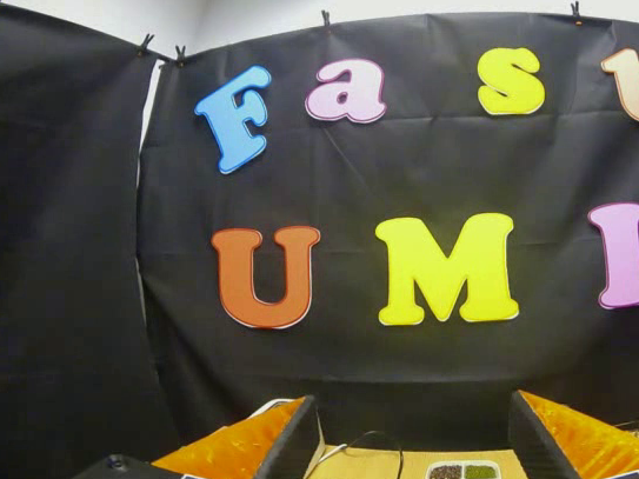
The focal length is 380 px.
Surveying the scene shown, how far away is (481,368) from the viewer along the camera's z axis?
78.0 cm

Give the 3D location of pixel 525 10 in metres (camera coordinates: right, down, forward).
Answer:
(0.580, -0.833, 0.838)

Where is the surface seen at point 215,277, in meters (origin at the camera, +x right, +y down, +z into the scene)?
(-0.288, 0.114, 1.004)

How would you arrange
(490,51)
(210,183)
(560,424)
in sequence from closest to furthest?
(560,424) → (490,51) → (210,183)

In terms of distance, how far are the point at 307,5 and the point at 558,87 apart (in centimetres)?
125.6

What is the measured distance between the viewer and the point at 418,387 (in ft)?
2.693

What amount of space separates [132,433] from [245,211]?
78.9 cm

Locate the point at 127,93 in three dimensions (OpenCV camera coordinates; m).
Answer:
(-0.661, -0.516, 1.032)

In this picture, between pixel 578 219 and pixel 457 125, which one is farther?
pixel 457 125

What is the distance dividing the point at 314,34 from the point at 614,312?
1.188 m

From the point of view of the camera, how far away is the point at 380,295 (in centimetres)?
86.7

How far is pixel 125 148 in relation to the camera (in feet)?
3.380

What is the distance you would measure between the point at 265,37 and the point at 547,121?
888 millimetres

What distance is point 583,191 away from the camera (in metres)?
0.715

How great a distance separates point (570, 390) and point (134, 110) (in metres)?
1.540

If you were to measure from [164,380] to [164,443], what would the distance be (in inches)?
8.64

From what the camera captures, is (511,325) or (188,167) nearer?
(511,325)

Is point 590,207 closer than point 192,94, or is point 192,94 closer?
point 590,207

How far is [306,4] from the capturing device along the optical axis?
145.0 cm

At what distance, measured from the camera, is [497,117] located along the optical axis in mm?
805

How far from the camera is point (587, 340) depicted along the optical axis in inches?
26.50

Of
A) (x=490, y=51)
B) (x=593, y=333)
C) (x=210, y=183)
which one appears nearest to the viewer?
(x=593, y=333)

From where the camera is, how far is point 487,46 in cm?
82.4
